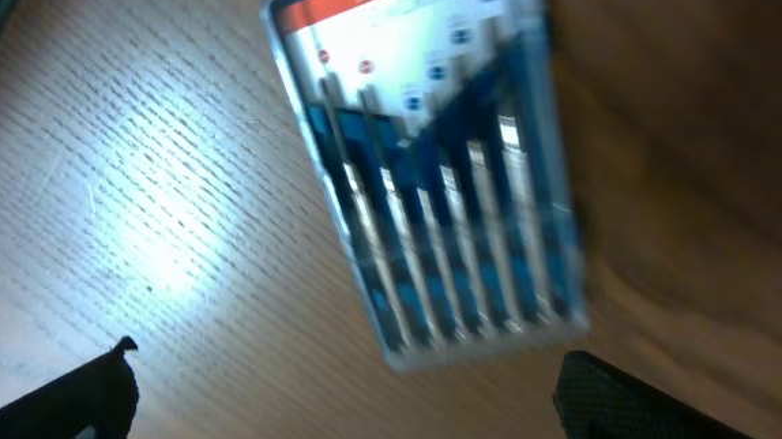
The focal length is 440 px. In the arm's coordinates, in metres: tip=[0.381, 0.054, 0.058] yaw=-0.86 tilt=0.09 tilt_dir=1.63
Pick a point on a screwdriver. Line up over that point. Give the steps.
Screwdriver: at (356, 187)
Spot straight below the gripper: (356, 250)
Offset right in the image: about 0.000 m
Offset up in the image: about 0.024 m
Image right, in the arm's axes = (cos(yaw), sin(yaw)) = (cos(-0.86), sin(-0.86)) = (0.652, -0.758)
Image up, in the arm's axes = (-sin(yaw), cos(yaw)) = (0.758, 0.652)
Move = offset right * image right + offset up * image up = 0.000 * (0.652, -0.758) + 0.024 * (0.758, 0.652) = (0.018, 0.016) m
Target = tip + move = (0.381, 0.054) + (0.018, 0.016) = (0.399, 0.070) m
Distance to move = sqrt(0.018^2 + 0.016^2) = 0.024 m
Already lined up (within 0.02 m)? 0.024 >= 0.02, so no
